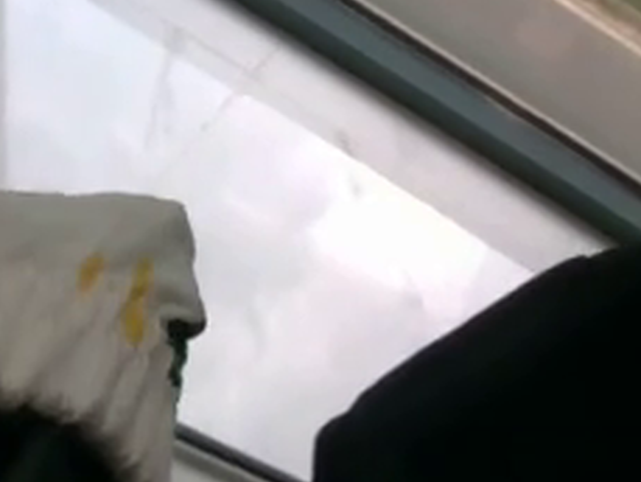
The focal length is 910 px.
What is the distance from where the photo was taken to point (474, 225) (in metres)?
1.080

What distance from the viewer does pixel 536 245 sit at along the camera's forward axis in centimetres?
109.0

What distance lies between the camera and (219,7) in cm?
115.5

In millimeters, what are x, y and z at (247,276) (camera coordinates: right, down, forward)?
(-73, 37, 992)

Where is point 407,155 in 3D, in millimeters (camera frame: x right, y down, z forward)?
(109, -105, 1110)

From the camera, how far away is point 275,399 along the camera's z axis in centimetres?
93.4

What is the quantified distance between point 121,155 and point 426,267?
1.169 ft

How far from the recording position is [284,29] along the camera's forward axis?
1158mm

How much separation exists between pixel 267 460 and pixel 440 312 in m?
0.258

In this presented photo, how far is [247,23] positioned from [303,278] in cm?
35.0

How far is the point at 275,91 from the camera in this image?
43.84 inches

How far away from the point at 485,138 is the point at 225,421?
1.534 ft

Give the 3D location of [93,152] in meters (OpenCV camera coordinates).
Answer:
(-0.237, -0.094, 1.020)

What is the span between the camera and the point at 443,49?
1162mm

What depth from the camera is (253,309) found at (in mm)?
975

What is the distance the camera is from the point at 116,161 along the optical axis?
1.021 metres
